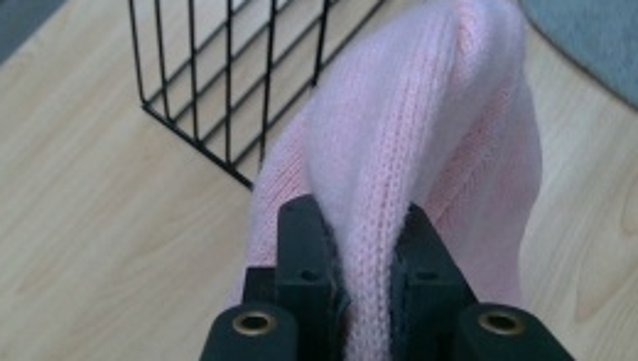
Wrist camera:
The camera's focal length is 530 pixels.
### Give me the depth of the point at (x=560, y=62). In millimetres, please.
roughly 349mm

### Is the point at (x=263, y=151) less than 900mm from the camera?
yes

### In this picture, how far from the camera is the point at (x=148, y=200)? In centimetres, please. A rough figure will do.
roughly 36cm

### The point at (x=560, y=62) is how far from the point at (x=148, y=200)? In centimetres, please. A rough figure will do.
roughly 28cm

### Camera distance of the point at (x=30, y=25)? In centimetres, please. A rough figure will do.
roughly 136cm

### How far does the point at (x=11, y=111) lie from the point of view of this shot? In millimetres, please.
roughly 422mm

